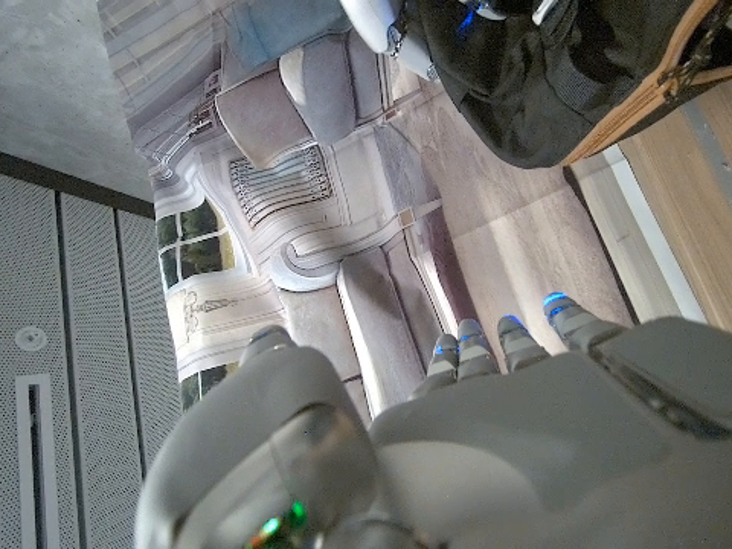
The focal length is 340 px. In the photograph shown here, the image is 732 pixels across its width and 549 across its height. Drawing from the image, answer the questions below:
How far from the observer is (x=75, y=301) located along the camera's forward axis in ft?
4.025

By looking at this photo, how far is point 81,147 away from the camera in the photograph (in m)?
1.259

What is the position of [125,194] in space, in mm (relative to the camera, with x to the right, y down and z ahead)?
(-1031, -313, 1532)

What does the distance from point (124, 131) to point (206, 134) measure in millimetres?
746

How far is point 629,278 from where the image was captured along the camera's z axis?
14.65 inches

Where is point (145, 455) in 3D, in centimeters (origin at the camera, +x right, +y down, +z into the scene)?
(-78.4, 59.6, 122.4)

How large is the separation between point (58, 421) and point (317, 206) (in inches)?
43.00

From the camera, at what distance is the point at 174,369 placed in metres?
1.434

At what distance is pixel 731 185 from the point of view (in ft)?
0.811

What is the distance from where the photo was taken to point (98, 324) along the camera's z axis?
1262 mm

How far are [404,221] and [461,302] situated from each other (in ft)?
0.497

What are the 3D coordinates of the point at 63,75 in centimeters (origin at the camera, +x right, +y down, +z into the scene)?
(-85.8, -51.7, 103.5)

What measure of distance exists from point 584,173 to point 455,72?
243mm

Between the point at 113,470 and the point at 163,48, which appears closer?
the point at 163,48

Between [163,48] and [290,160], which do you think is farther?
[163,48]

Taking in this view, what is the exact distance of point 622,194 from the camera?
15.41 inches

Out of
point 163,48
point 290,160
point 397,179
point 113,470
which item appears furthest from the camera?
point 113,470

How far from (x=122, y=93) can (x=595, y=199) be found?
1111mm

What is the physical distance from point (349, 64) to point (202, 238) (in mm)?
468

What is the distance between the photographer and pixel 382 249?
1.877 ft

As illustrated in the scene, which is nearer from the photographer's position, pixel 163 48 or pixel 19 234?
pixel 163 48

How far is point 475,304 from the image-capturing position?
463 mm

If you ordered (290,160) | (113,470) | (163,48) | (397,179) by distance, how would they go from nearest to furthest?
(397,179) < (290,160) < (163,48) < (113,470)
